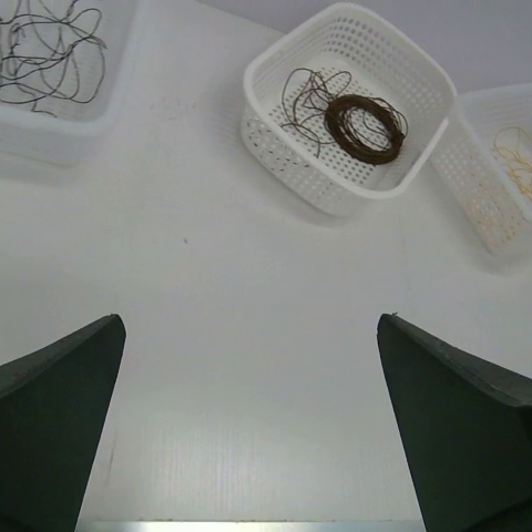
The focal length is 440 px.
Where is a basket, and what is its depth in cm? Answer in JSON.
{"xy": [346, 38], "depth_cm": 69.3}
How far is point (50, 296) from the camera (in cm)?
40.8
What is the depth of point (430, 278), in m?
0.59
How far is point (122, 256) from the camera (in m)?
0.45
